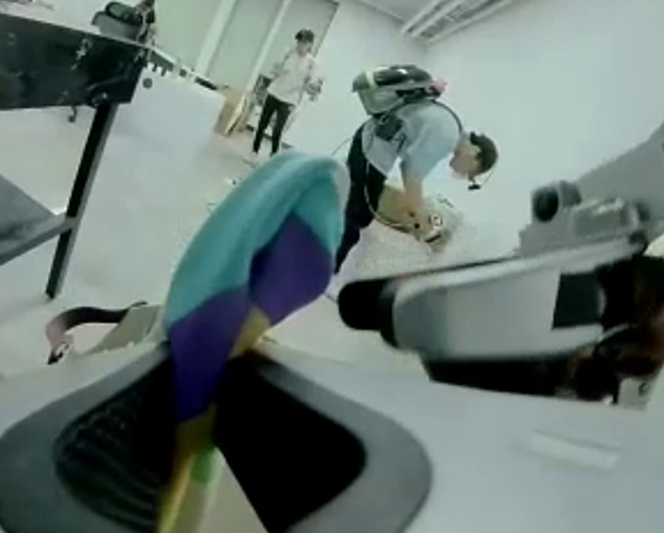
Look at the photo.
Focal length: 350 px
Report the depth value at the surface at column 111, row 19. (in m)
2.112 m
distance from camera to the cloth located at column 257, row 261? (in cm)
9.1 cm
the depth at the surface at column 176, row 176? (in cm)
226.9 cm
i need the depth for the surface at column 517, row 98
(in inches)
91.7 in
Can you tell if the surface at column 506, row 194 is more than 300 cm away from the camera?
no
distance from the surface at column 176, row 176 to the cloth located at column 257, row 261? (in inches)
98.8 in
